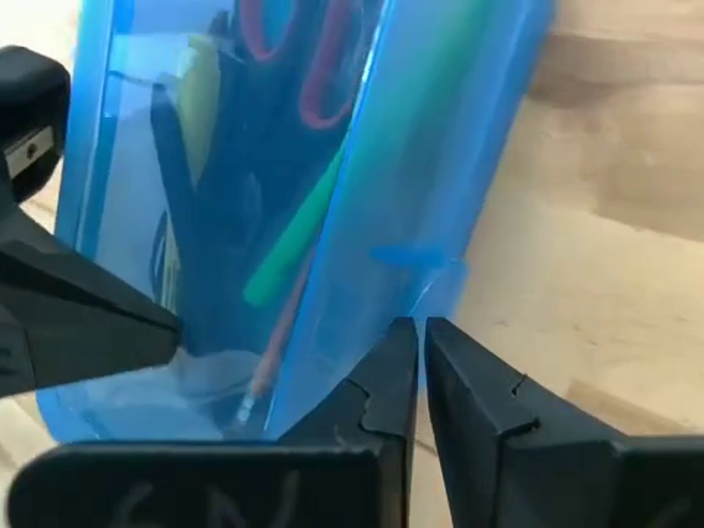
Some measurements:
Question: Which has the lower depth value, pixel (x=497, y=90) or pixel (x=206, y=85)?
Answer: Pixel (x=497, y=90).

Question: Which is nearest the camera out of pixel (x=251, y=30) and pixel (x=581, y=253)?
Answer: Pixel (x=581, y=253).

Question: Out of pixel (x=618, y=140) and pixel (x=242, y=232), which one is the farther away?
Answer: Pixel (x=242, y=232).

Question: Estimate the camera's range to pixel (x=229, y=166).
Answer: ~17.2 centimetres.

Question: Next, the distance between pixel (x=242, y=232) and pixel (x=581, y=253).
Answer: ~11.1 centimetres.

